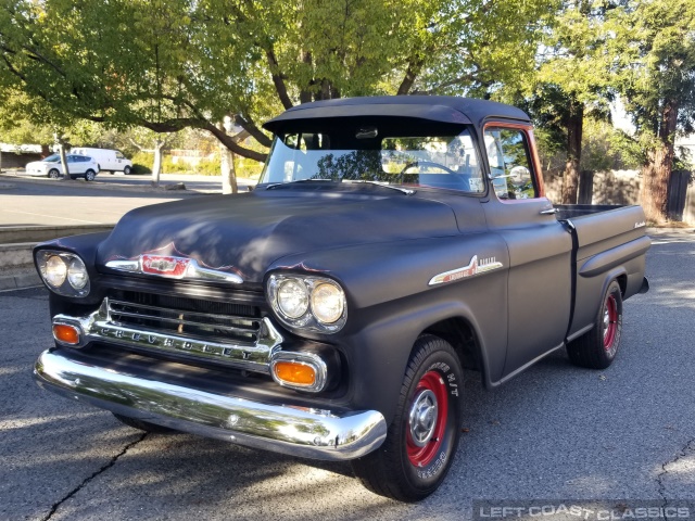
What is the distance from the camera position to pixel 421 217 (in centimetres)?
386

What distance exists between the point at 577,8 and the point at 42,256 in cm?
1743

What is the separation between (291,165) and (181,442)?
6.32 feet

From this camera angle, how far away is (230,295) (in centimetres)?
316

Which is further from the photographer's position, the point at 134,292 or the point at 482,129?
the point at 482,129

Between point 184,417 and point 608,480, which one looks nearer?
point 184,417

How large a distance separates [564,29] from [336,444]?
16.9 metres

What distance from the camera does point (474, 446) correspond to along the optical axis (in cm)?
417

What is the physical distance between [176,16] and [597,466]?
869 cm

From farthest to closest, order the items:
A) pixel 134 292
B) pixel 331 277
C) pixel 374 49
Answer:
pixel 374 49, pixel 134 292, pixel 331 277

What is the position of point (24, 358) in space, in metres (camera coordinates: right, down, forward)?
(-2.58, 0.79, 5.66)

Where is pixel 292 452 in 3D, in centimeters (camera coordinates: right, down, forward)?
(-22, 78, 287)

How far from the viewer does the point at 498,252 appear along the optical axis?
13.0ft

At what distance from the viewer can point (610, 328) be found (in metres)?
6.04

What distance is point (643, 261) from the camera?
21.7ft

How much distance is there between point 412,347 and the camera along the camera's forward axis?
3.24 meters

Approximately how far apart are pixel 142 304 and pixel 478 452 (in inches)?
81.6

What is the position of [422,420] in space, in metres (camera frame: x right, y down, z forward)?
(0.37, 0.79, 3.48)

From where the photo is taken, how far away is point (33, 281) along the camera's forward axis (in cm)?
878

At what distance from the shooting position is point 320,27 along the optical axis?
410 inches

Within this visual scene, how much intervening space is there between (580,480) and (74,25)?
31.7ft

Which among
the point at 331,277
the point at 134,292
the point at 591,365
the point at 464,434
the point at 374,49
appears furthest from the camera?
the point at 374,49

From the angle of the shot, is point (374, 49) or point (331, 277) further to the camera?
point (374, 49)
